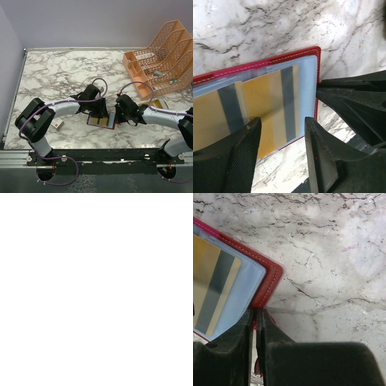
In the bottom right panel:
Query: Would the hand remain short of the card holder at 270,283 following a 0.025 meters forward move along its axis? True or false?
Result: False
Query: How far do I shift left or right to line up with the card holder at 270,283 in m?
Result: Right 0.012 meters
